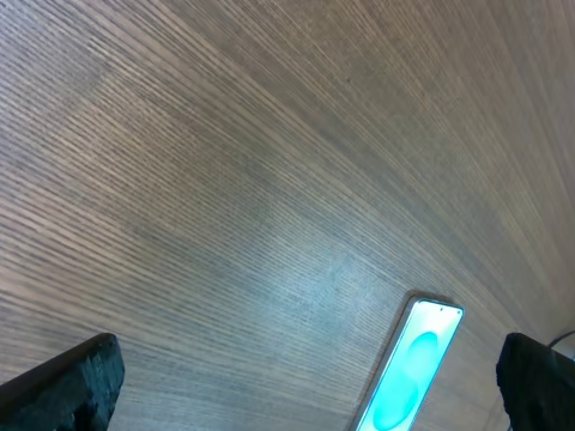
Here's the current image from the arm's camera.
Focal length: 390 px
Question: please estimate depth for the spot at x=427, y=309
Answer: 29.7 centimetres from the camera.

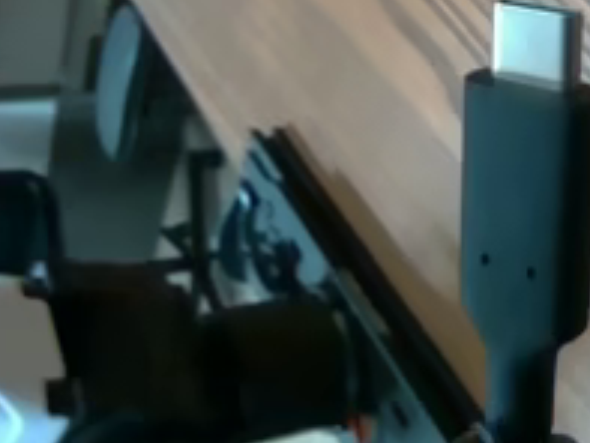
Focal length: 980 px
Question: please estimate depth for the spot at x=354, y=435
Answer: 44.8 centimetres from the camera.

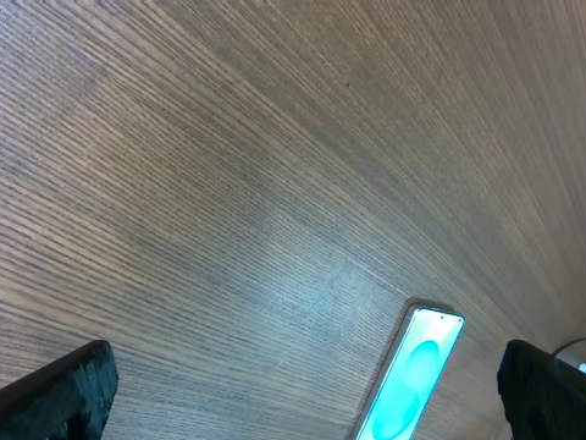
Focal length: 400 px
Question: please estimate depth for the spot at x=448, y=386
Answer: 36.3 centimetres from the camera.

